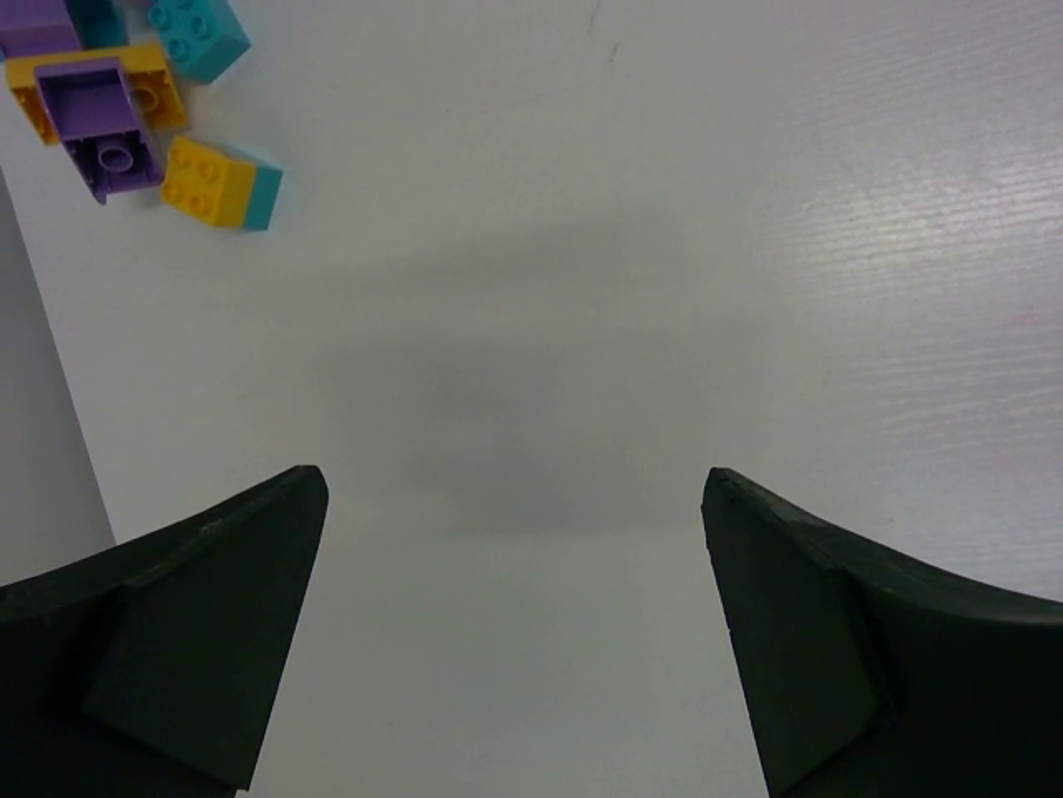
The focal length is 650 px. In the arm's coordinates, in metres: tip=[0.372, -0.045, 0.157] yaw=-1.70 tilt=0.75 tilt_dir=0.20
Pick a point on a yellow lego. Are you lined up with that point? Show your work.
Yellow lego: at (208, 183)
Where the gripper would land if lowered straight down: (622, 384)
Gap right in the picture ≈ -0.181 m
Gap up in the picture ≈ 0.090 m
Picture right, in the arm's axes = (cos(yaw), sin(yaw)) = (cos(-1.70), sin(-1.70)) = (-0.129, -0.992)
Picture up, in the arm's axes = (-sin(yaw), cos(yaw)) = (0.992, -0.129)
Move = gap right × picture right + gap up × picture up = -0.181 × (-0.129, -0.992) + 0.090 × (0.992, -0.129) = (0.113, 0.168) m
Target = tip + move = (0.372, -0.045) + (0.113, 0.168) = (0.485, 0.123) m
Distance to move = √(0.113² + 0.168²) = 0.202 m
Lined up (within 0.02 m)? 0.202 ≥ 0.02, so no
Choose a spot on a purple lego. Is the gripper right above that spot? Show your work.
Purple lego: at (93, 115)
Where the gripper would land if lowered straight down: (622, 384)
Gap right in the picture ≈ -0.213 m
Gap up in the picture ≈ 0.117 m
Picture right, in the arm's axes = (cos(yaw), sin(yaw)) = (cos(-1.70), sin(-1.70)) = (-0.129, -0.992)
Picture up, in the arm's axes = (-sin(yaw), cos(yaw)) = (0.992, -0.129)
Move = gap right × picture right + gap up × picture up = -0.213 × (-0.129, -0.992) + 0.117 × (0.992, -0.129) = (0.144, 0.196) m
Target = tip + move = (0.372, -0.045) + (0.144, 0.196) = (0.516, 0.151) m
Distance to move = √(0.144² + 0.196²) = 0.243 m
Lined up (within 0.02 m)? 0.243 ≥ 0.02, so no
